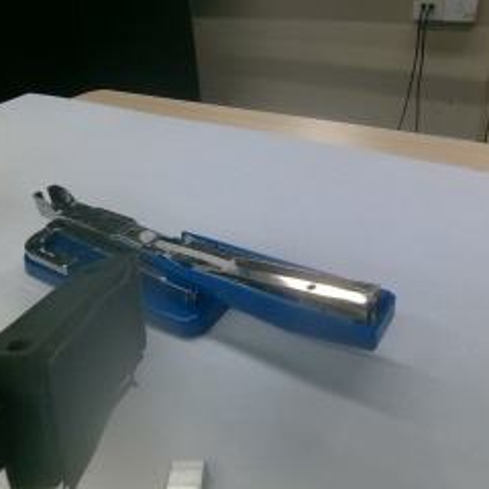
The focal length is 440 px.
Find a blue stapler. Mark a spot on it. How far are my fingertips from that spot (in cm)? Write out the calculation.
Where the fingertips would meet: pixel (325, 269), depth ≈ 11.2 cm
Blue stapler: pixel (206, 276), depth ≈ 19.6 cm
Ahead = object depth − fingertip depth = 19.6 − 11.2 = 8.4 cm
Right of the fingertips ≈ -4.6 cm
Down from the fingertips ≈ 0.8 cm
Straight-line distance = √(ahead² + right² + down²) = √(8.4² + (-4.6)² + 0.8²) = 9.6 cm
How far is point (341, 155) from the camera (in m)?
0.359
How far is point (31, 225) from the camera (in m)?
0.302
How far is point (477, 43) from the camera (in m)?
1.242
